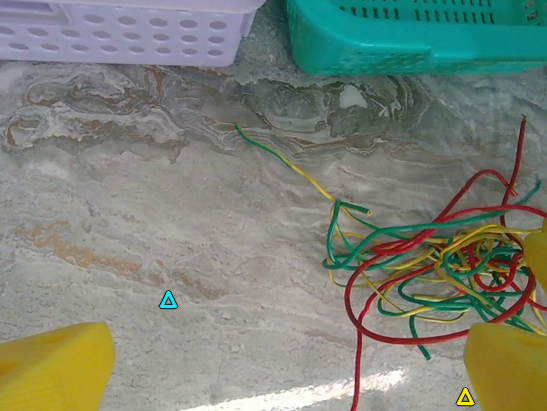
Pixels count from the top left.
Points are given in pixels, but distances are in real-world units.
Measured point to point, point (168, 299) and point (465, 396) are 9 inches apart.
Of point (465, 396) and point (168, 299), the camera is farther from point (465, 396).
